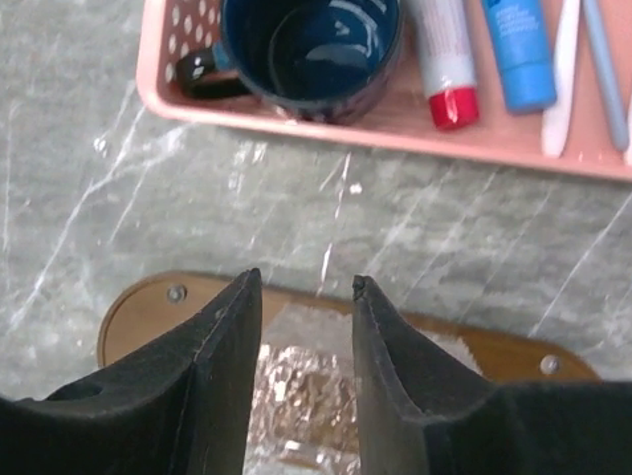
Once the image is turned upside down by a half-turn rotation, is the dark-blue mug on the right or left of the red cap at (453, 105)?
right
Once the image is turned upside down by a half-turn rotation, is the dark-blue mug on the right or left of the red cap at (453, 105)?
right
